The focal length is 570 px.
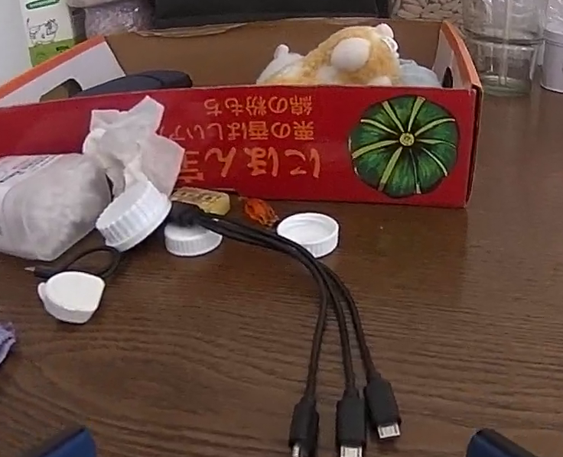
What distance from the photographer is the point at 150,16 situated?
681 mm

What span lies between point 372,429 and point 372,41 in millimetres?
240

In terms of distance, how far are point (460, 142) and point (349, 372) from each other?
0.15 m

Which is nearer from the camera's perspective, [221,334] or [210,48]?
[221,334]

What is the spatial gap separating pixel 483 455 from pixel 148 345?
0.513ft

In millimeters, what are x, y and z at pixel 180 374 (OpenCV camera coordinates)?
(-40, 57, 215)

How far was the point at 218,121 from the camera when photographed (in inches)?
12.26

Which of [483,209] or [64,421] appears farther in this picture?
[483,209]

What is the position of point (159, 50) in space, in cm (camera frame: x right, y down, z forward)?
(-11.8, -17.7, 53.0)

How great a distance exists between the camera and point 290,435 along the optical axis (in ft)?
0.59

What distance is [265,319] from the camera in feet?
0.79

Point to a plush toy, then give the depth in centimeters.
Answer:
[343,57], 33.4 centimeters

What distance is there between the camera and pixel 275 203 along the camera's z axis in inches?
13.06

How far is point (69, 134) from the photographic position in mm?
330

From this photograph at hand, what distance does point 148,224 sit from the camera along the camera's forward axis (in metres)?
0.28

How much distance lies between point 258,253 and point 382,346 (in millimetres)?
91

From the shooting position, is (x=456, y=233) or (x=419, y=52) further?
(x=419, y=52)

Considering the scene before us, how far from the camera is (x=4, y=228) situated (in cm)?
28.0

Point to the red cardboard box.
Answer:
[220, 153]
